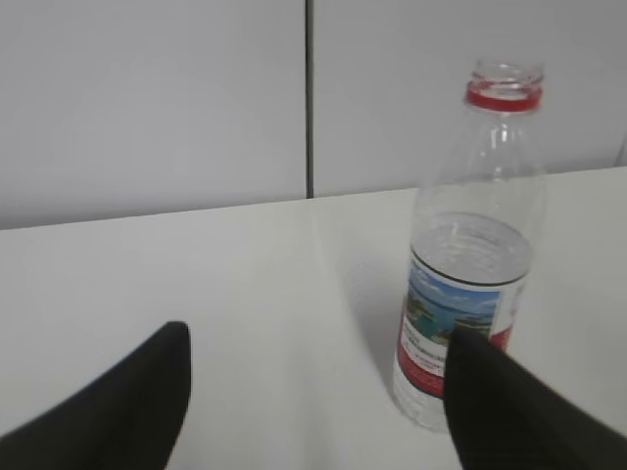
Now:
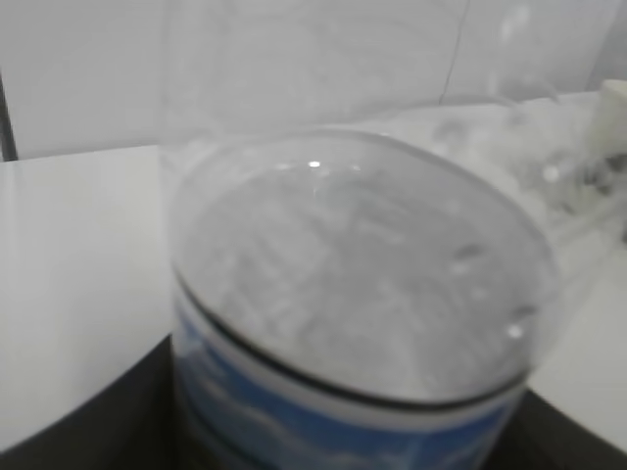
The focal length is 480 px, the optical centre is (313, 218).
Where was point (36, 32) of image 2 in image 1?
[329, 131]
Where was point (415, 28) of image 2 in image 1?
[586, 105]
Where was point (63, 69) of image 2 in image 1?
[339, 149]
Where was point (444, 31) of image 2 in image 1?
[614, 105]
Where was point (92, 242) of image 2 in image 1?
[352, 247]
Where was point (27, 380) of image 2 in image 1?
[331, 305]
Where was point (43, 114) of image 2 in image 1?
[326, 173]
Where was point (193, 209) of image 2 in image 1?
[405, 233]
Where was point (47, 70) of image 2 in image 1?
[331, 150]
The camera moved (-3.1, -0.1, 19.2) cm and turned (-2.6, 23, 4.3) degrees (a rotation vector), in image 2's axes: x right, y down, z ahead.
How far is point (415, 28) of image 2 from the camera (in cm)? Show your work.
Match in image 1: (586, 105)
Lens distortion: small
With the camera's turn undone = (586, 105) rotated by (2.6, -23, -4.3) degrees = (362, 86)
Parallax in y = 86 - 28 = 58 px
Pixels from centre = 86 - 218 = -132 px
Depth = (focal length * move down - pixels from centre * move ahead) / parallax = (480 * (-0.1) - (-132) * 19.2) / 58 = (-48 - (-2534.4)) / 58 = 2486.4 / 58 = 42.9 cm
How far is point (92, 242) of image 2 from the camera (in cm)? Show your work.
Match in image 1: (352, 247)
Lens distortion: small
With the camera's turn undone = (352, 247) rotated by (2.6, -23, -4.3) degrees = (155, 230)
Parallax in x = 155 - 92 = 63 px
Pixels from centre = 155 - 313 = -158 px
Depth = (focal length * move right - pixels from centre * move ahead) / parallax = (480 * (-3.1) - (-158) * 19.2) / 63 = (-1488 - (-3033.6)) / 63 = 1545.6 / 63 = 24.5 cm
